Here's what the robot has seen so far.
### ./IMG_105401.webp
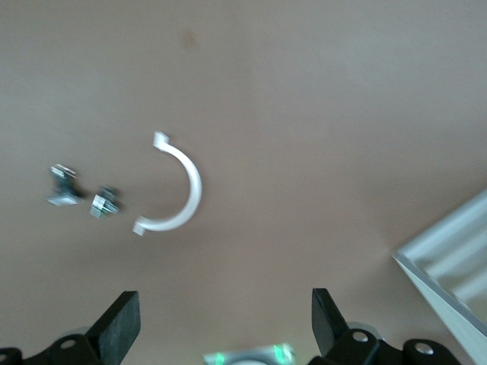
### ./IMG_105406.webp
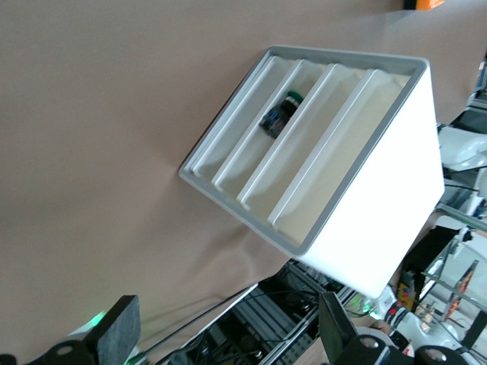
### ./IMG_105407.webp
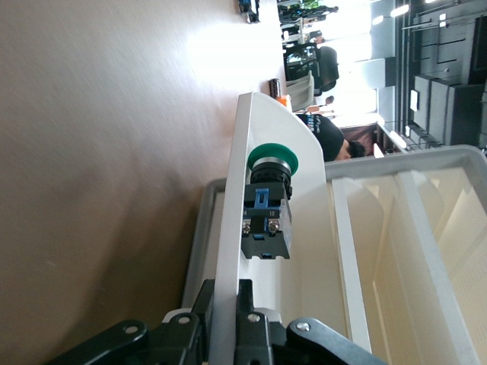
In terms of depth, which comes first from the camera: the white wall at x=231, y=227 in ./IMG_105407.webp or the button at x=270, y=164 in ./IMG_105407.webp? white wall
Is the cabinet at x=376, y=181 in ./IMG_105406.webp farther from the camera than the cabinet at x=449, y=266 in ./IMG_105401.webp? no
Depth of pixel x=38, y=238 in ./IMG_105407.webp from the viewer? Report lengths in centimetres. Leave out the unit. 14.3
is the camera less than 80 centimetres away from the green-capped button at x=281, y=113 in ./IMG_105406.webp yes
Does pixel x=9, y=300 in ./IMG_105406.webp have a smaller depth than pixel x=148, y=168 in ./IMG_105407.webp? no
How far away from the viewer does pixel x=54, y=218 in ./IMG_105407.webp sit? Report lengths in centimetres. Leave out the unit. 15.2
